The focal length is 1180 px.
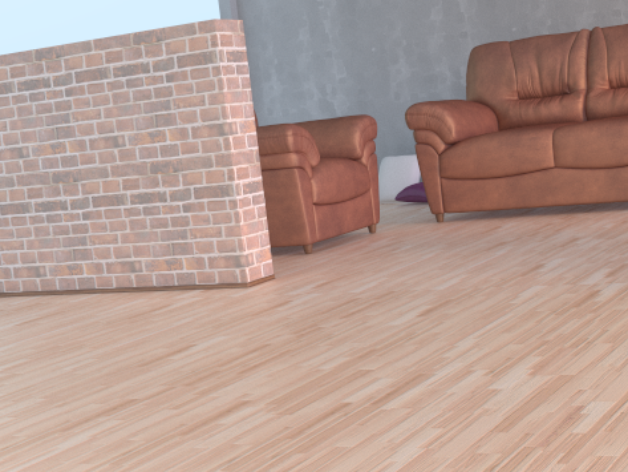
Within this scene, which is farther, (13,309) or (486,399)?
(13,309)

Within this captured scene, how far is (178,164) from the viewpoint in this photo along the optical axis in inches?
188

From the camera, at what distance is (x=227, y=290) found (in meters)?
4.67

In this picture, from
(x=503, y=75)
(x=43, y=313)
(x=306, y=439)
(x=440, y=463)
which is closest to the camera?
(x=440, y=463)

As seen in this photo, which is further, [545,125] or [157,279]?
[545,125]

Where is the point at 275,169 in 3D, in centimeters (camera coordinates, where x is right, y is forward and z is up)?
(-18, 553, 31)

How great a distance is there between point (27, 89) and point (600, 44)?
10.5ft

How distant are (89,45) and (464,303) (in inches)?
82.4

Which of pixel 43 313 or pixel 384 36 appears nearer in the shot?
pixel 43 313

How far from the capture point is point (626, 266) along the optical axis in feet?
13.3

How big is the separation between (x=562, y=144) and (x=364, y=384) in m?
3.45

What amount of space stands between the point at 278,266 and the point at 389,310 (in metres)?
1.56

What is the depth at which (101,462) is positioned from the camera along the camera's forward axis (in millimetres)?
2375

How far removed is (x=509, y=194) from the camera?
6.11 meters

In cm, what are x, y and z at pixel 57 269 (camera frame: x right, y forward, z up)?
(-111, 516, -14)

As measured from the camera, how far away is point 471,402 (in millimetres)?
2482

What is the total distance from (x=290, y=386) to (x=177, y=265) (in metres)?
2.07

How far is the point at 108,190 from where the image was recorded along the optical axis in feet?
16.3

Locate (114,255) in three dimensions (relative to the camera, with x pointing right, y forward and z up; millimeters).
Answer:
(-837, 4992, -84)

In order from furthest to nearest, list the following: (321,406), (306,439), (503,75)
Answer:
(503,75)
(321,406)
(306,439)

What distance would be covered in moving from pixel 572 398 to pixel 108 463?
953 millimetres

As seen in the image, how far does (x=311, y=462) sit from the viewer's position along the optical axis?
2.19m

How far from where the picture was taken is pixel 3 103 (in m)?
5.17
